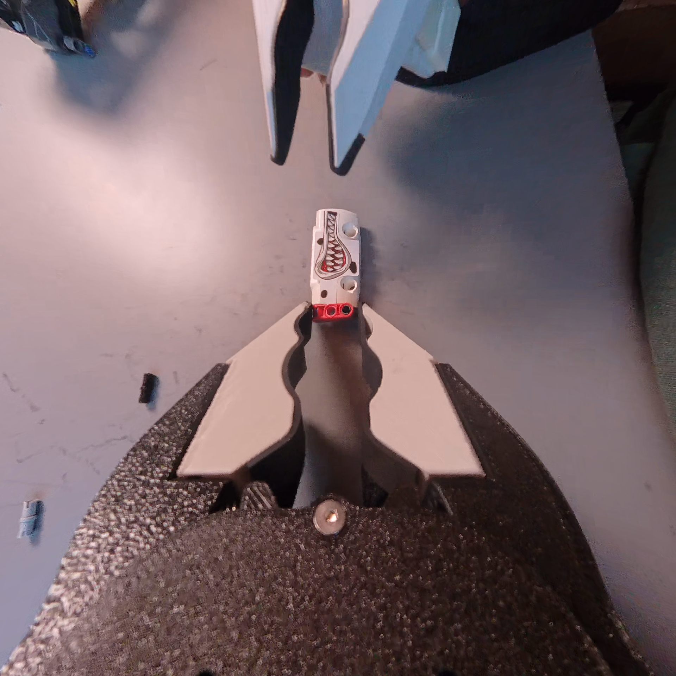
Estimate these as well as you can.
**Is the separation between the spot at pixel (x=315, y=317) and the camera under 60 millimetres?**
no

**Tell me which of the grey desk at (x=146, y=219) and the spot at pixel (x=345, y=402) sits nearer to the lens.**
Going with the spot at pixel (x=345, y=402).

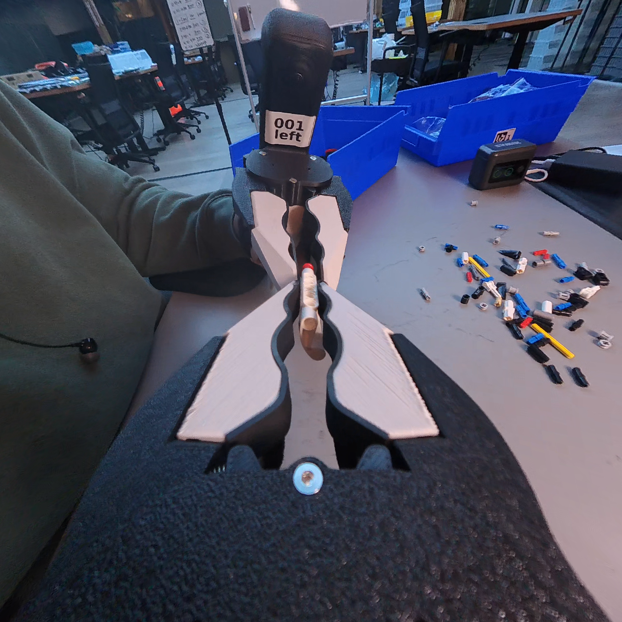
**Is the separation between the spot at pixel (x=539, y=190) and the camera under 800 millimetres?**
yes

**Tell me which of the spot at pixel (x=153, y=609) and the white panel at (x=309, y=296) sits nearer to the lens.**
Going with the spot at pixel (x=153, y=609).

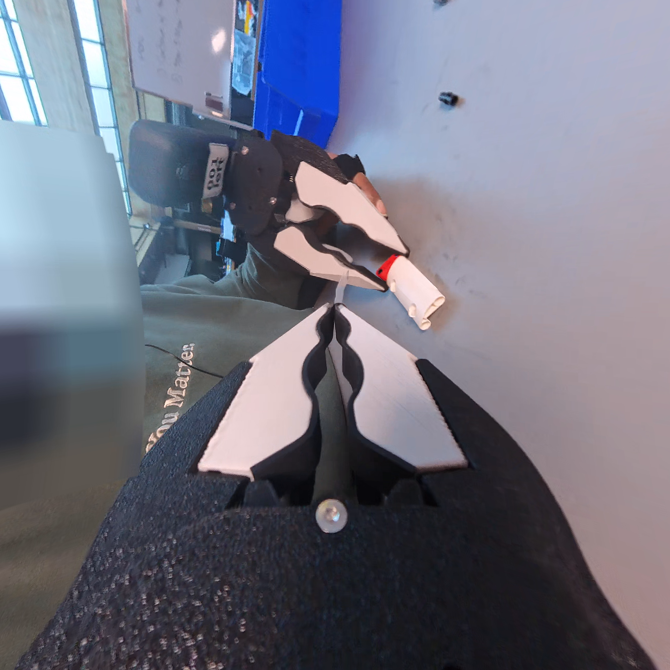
**Is the separation between the blue bin at (x=300, y=72) and the camera under 200 millimetres?**
no

**Tell me which of the thin sticker at (x=341, y=286) and the green shirt at (x=217, y=326) sits nearer to the lens.**
Going with the thin sticker.

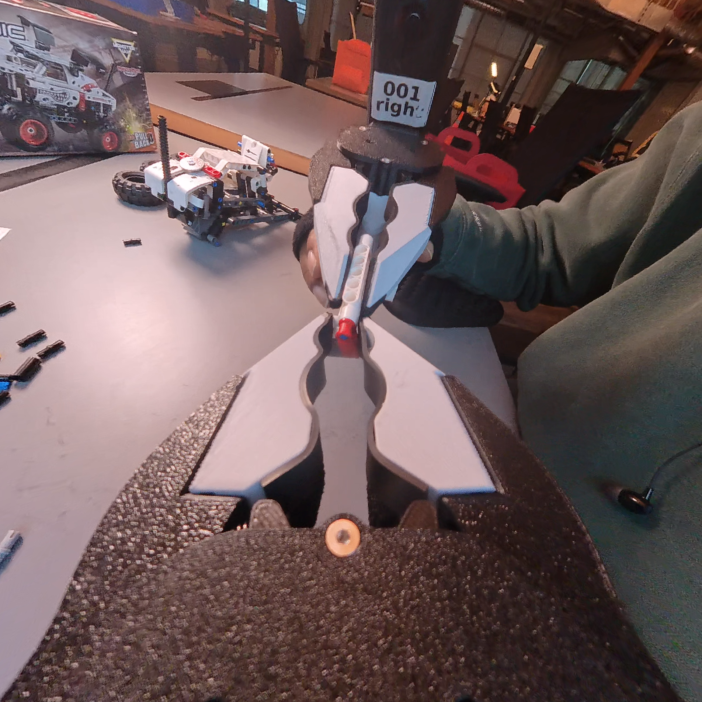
**Is the separation between the loose black tyre at (x=131, y=188) and the camera under 200 millimetres?**
no

**Tell me which of the partly built white truck at (x=212, y=191) and the red connector at (x=345, y=335) sits nearer to the lens.**
Going with the red connector.

